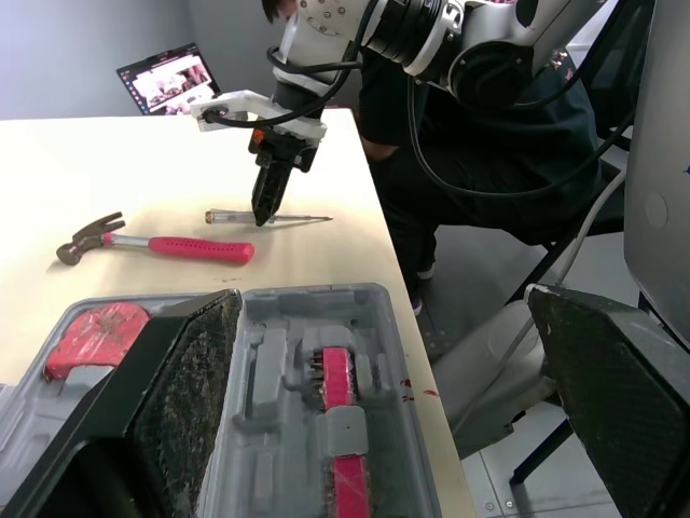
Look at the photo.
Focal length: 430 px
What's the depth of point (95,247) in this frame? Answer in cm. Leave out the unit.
39.5
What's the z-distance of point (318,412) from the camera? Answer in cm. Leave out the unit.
24.2
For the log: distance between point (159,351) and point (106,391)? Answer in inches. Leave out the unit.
0.4
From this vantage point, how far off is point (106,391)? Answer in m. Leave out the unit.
0.061
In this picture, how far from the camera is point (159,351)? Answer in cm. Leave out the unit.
6.7
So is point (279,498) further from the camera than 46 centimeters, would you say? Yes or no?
no
